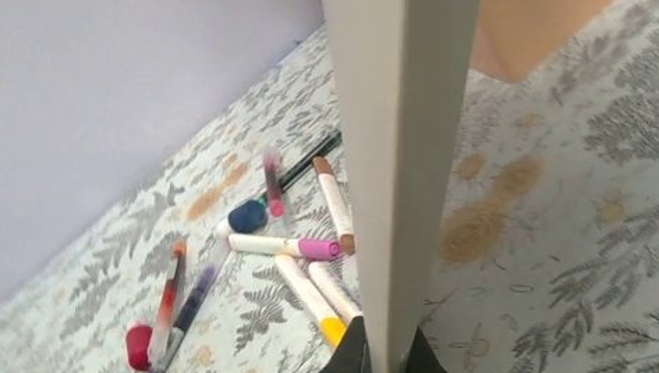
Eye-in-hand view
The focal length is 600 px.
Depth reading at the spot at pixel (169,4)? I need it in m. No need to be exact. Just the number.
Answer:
0.69
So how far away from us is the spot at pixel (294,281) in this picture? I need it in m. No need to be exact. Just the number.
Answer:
0.37
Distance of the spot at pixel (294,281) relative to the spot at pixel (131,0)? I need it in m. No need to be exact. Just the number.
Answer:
0.44
